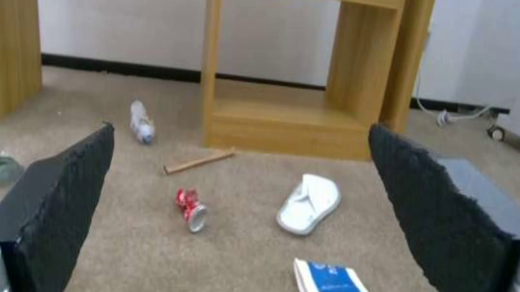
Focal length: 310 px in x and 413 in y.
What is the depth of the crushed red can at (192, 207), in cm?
67.8
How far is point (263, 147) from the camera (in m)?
1.012
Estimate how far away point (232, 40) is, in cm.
154.8
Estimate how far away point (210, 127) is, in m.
0.979
